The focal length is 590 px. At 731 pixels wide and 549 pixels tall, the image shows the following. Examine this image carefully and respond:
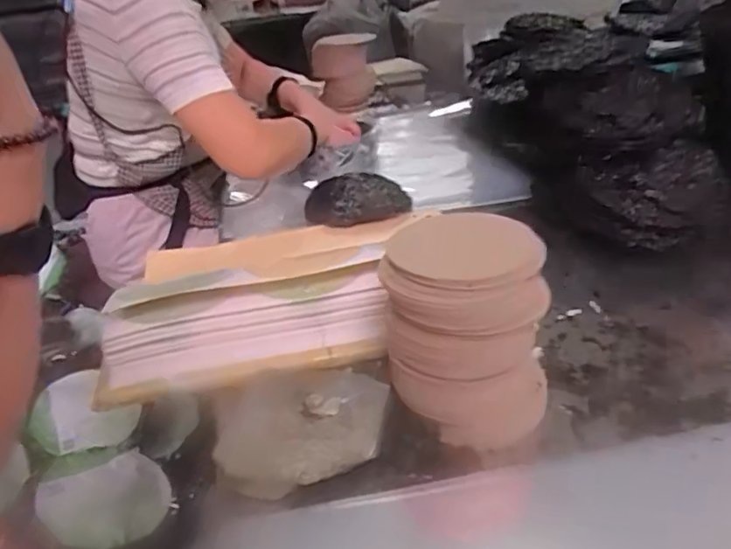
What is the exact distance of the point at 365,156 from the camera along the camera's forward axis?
45.71 inches

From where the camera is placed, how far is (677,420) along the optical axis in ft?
1.880

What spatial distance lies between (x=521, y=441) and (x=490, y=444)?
0.102 ft

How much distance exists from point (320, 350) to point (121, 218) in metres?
0.612

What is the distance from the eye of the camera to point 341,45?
1.486 m

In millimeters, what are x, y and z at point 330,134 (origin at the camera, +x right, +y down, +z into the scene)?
(-69, -281, 1181)

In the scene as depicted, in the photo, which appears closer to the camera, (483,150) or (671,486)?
(671,486)

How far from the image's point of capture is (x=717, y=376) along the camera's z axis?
613mm

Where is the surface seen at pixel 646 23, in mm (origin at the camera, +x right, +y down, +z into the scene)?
(586, -524, 1231)

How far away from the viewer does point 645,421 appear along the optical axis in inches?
22.68

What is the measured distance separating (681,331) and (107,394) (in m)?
0.650

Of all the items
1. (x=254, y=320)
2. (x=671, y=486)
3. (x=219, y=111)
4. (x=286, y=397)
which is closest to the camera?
(x=671, y=486)

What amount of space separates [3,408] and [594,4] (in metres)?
1.690

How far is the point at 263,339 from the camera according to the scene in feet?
2.229

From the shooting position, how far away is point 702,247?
0.829 metres

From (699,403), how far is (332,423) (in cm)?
36.5

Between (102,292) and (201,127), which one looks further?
(102,292)

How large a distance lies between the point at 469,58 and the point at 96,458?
1111mm

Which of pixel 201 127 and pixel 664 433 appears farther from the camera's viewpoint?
pixel 201 127

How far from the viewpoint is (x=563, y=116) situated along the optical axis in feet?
2.857

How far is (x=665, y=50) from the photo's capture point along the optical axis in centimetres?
109.0

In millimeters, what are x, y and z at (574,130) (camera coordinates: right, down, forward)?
(309, -212, 870)

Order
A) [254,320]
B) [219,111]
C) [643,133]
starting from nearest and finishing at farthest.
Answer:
1. [254,320]
2. [643,133]
3. [219,111]
